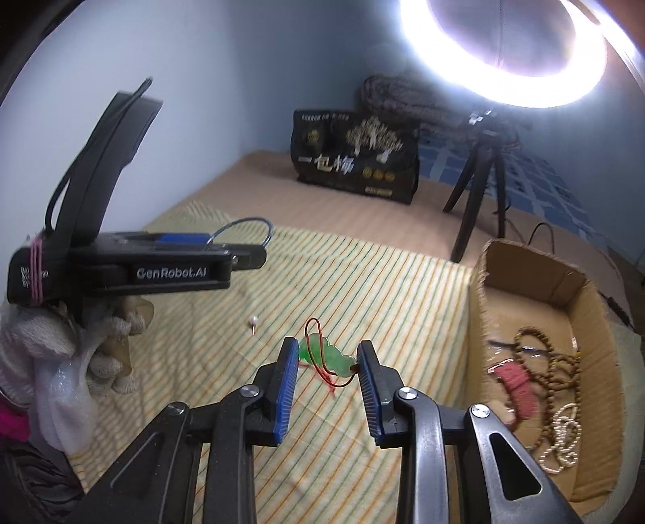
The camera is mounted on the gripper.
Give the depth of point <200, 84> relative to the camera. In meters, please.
Estimated at 0.373 m.
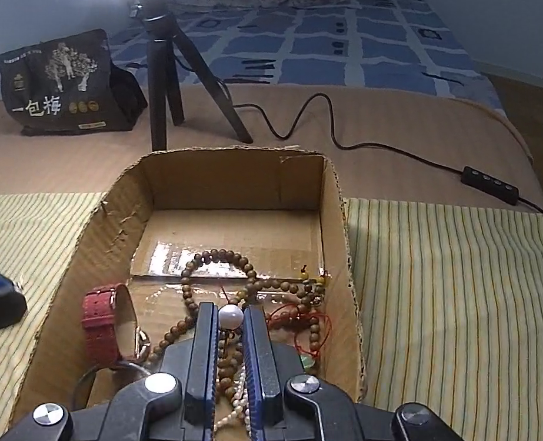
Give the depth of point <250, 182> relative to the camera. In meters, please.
Estimated at 0.306 m.
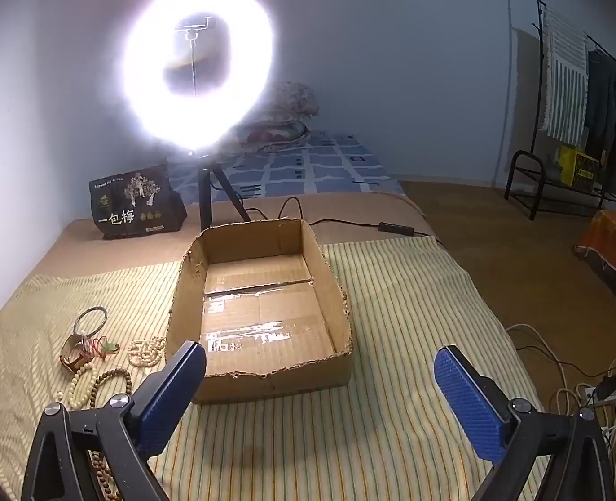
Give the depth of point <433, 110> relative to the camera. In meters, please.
Estimated at 1.505 m.
